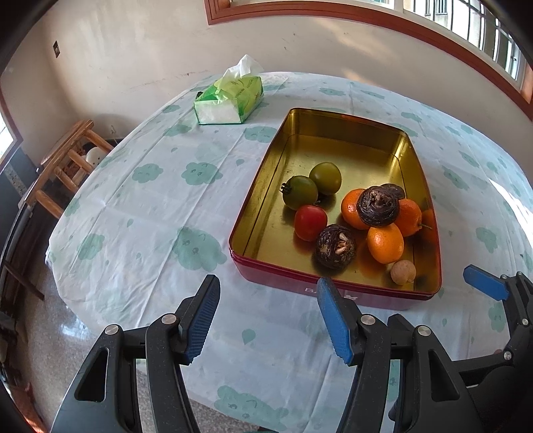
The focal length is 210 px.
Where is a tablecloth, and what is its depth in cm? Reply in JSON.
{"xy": [150, 199], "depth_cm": 25.1}
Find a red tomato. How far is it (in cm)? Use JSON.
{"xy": [310, 222], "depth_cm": 18.3}
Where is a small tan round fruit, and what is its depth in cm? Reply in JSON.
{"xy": [403, 271], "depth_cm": 15.1}
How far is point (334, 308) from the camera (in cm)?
8.6
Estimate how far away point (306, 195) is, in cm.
19.8
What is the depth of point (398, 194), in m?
0.191
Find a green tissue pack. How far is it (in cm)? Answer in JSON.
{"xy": [230, 99], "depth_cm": 29.8}
